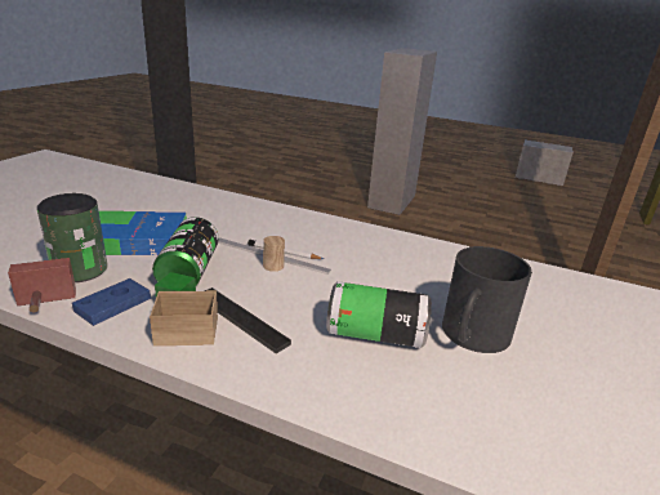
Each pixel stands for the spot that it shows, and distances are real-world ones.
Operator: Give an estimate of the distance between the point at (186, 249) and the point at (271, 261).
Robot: 5.3 inches
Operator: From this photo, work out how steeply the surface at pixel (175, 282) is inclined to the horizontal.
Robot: 1 deg
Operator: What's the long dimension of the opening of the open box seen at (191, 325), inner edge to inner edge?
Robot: 2.6 inches
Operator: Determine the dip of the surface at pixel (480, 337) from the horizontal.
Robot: 90 deg
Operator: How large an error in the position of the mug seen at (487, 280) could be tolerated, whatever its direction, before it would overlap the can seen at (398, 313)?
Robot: 1.0 inches
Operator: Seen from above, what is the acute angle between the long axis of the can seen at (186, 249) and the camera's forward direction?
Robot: 1 deg
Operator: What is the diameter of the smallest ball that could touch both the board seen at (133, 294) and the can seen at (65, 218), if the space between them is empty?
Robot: 2.0 inches
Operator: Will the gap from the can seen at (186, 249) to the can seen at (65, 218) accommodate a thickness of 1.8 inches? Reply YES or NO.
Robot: YES
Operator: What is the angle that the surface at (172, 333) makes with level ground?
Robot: 90 deg
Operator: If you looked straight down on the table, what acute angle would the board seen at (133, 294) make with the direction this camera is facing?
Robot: 35 deg
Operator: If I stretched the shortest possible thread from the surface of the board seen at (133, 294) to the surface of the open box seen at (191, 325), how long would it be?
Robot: 2.0 inches
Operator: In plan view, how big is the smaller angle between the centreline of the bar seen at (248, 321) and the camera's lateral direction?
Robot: 42 deg
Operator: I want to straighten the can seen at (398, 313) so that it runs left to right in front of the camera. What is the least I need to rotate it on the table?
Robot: 10 deg
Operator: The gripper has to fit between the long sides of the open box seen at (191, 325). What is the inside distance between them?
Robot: 2.0 inches
